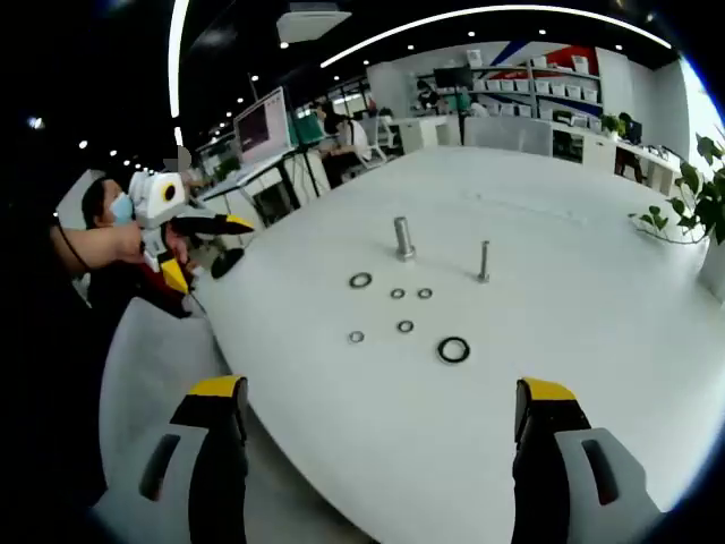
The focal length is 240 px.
Input: How far from the camera would you say pixel (389, 398) is? Round it.
Output: 8 inches
Input: As seen in the photo, which lies farther from the camera: pixel (297, 253) or pixel (408, 175)?
Output: Pixel (408, 175)
Input: How far back from the lens is pixel (253, 113)? Round it.
Output: 27 inches
